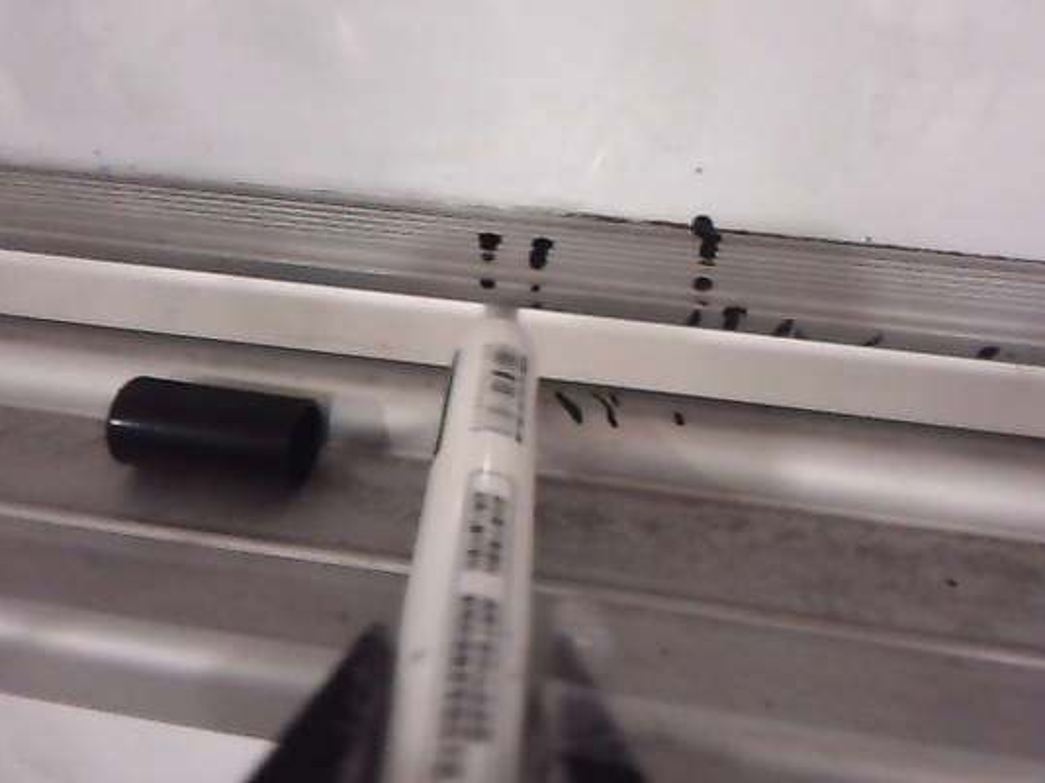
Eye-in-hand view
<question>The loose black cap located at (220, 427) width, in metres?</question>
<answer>0.015 metres.</answer>
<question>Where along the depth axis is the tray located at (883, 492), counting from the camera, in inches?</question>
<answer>5.7 inches.</answer>
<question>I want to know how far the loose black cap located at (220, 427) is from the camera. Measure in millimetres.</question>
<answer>146 millimetres.</answer>
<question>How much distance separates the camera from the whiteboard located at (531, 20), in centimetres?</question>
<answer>13.1 centimetres.</answer>
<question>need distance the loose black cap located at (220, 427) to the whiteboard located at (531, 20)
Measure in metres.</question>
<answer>0.081 metres.</answer>
